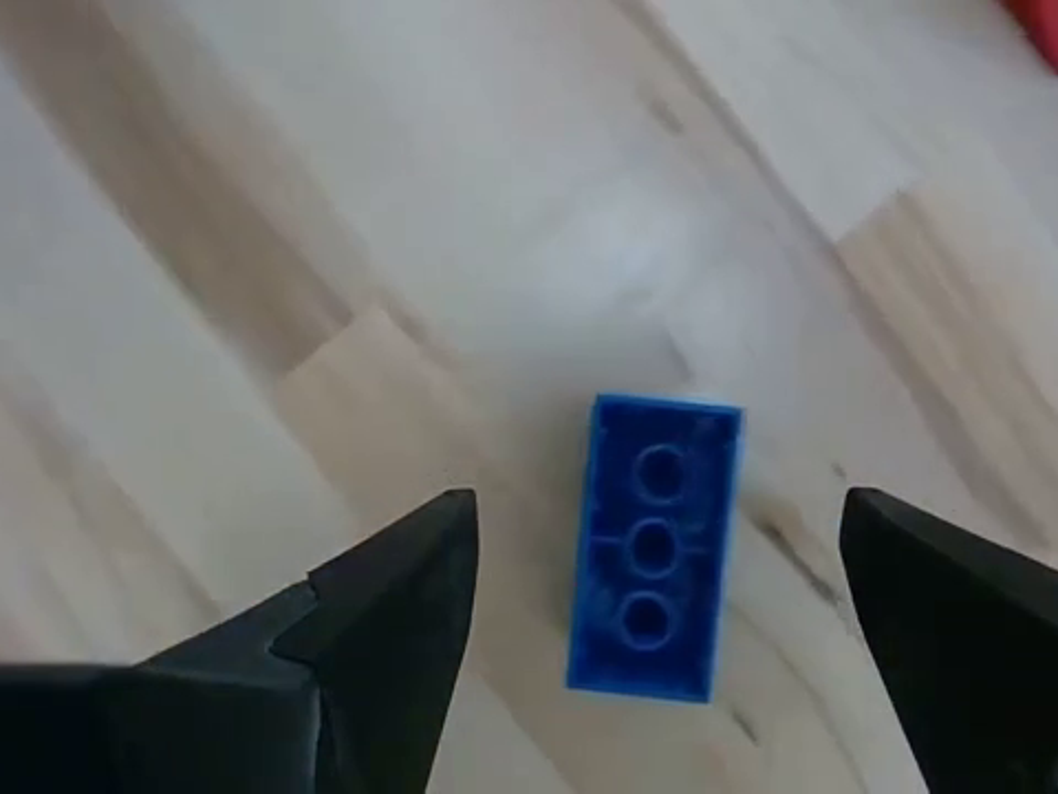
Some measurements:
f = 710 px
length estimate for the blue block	6.1 centimeters.
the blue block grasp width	3.0 centimeters.
